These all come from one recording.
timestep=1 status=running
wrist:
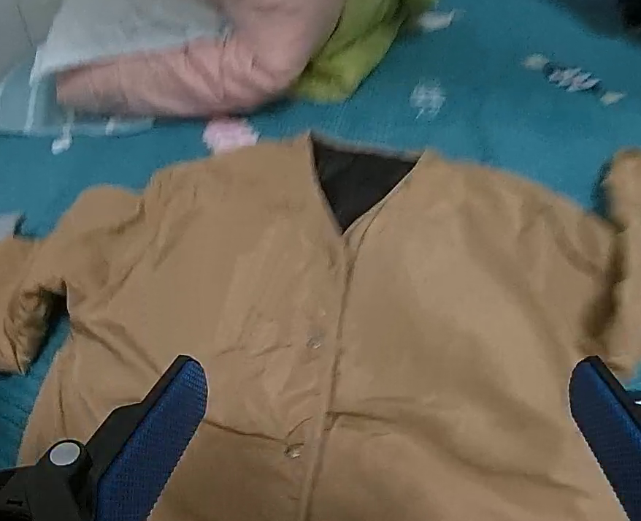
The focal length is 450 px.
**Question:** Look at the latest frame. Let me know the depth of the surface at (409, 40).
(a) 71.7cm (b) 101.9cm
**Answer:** (a)

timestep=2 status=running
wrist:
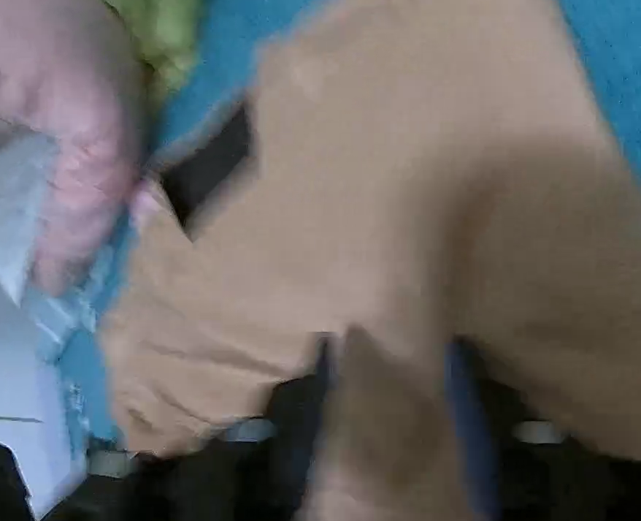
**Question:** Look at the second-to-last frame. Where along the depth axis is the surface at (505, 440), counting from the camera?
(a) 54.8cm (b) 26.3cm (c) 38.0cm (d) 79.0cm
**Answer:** (b)

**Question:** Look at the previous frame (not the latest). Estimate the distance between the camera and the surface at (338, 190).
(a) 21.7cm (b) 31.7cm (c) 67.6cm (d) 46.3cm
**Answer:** (d)

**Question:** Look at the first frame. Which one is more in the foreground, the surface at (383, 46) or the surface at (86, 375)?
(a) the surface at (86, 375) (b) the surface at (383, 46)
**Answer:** (a)

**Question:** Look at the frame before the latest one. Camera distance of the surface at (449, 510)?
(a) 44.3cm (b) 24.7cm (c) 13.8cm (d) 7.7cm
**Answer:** (b)

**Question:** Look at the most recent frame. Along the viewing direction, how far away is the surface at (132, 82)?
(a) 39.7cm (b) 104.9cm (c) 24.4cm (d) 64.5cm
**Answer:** (a)

